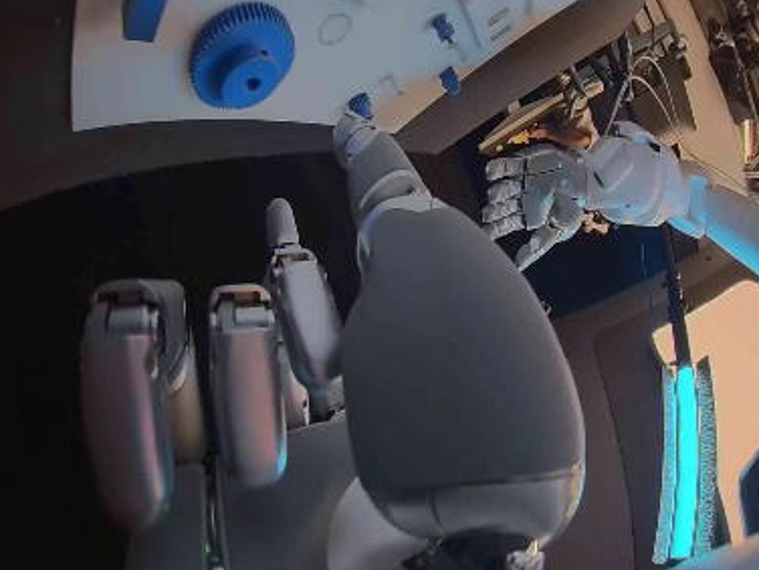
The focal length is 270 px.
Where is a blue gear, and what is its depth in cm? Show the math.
Pixel: (241, 53)
Endpoints: (242, 5), (242, 108)
Size in the image = 108 - 5 = 103 px
Actual size: about 4.8 cm
Distance = focal length * actual size / size in the image = 270 * 4.8 / 103 = 12.6 cm
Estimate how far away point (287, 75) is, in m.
0.176
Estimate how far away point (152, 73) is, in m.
0.108
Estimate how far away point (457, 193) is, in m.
1.987
